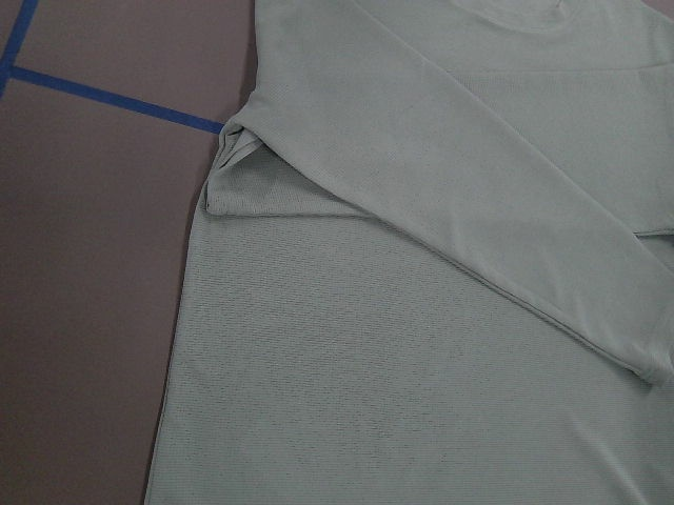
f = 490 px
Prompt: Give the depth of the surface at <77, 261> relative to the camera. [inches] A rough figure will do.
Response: 14 inches

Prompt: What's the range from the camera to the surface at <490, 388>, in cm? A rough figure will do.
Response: 42 centimeters

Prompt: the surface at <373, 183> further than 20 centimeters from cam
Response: Yes

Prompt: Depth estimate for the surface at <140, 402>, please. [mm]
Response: 352 millimeters

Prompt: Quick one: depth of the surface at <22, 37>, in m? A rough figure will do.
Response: 0.38 meters

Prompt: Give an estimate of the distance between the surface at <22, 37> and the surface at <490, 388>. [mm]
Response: 473 millimeters

